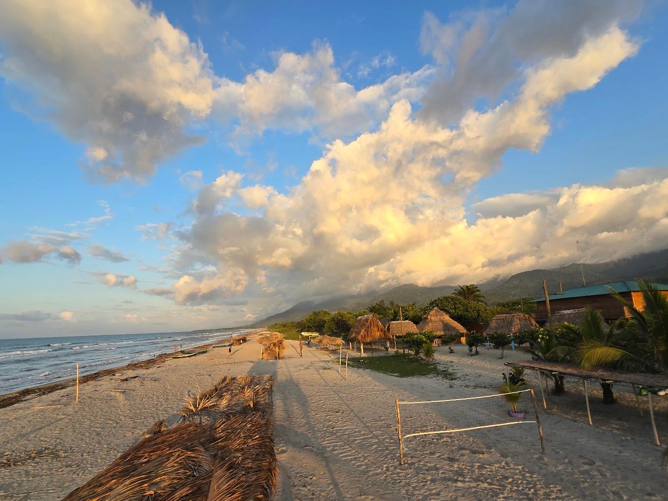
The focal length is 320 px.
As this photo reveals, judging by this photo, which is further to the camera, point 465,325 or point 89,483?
point 465,325

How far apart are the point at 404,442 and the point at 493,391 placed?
19.2 feet

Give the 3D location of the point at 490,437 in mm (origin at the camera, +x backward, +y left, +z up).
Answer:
(-7530, -3768, -4580)

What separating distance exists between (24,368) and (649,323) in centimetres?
4273

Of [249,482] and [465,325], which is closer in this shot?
[249,482]

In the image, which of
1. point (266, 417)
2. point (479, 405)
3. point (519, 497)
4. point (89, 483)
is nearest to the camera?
point (89, 483)

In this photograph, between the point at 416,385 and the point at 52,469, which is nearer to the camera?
the point at 52,469

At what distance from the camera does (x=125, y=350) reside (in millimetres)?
48702

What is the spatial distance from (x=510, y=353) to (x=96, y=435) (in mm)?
20909

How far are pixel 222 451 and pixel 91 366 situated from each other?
3251 cm

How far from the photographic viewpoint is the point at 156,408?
12.0m

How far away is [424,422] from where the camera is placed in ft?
28.9

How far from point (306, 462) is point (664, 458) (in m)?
5.79

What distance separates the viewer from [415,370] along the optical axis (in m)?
16.1

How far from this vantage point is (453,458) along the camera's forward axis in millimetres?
6520

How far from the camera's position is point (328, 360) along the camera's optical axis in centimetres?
2240

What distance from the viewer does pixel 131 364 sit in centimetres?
2737

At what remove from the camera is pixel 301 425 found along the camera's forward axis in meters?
8.97

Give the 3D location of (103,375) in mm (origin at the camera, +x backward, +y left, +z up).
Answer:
(-21792, 16208, -8951)

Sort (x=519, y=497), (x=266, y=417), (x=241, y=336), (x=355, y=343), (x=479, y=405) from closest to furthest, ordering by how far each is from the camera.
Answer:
(x=519, y=497) → (x=266, y=417) → (x=479, y=405) → (x=355, y=343) → (x=241, y=336)

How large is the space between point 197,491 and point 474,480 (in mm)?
4966

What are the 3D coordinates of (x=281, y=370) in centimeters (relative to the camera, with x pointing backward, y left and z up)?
(-1954, 328, -764)

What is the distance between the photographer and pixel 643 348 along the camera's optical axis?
26.0ft
